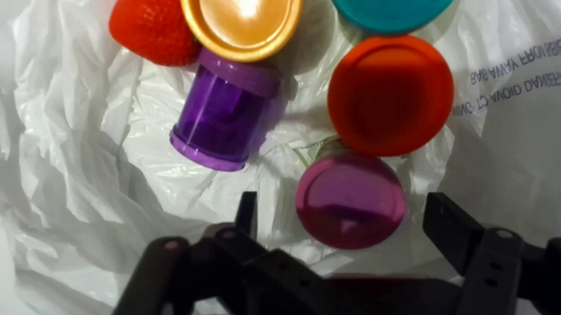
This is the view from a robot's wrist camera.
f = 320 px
What is the true 3D distance from the red-lidded tub located at [390, 96] to the red toy strawberry located at [154, 33]? Use inches.
4.5
The pink-lidded tub located at [350, 204] width? Use inches.
2.1
Width across the red-lidded tub located at [390, 96], please. Use inches.
2.1
What is the distance between the camera and the pink-lidded tub located at [350, 204]? Use inches.
6.3
